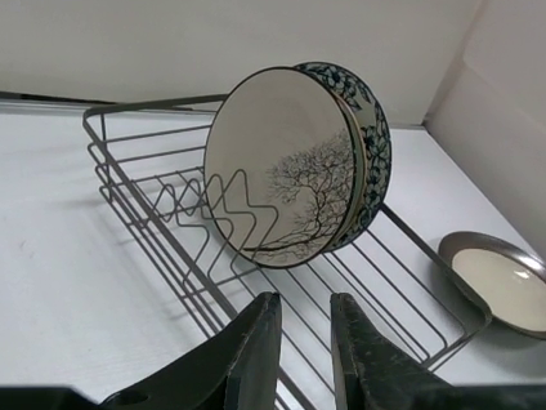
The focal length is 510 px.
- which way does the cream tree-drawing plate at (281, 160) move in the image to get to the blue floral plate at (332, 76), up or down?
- Up.
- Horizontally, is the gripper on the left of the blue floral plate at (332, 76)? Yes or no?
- Yes.
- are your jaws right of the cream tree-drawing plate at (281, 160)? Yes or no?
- Yes.
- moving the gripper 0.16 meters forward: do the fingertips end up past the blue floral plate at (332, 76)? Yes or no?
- No.
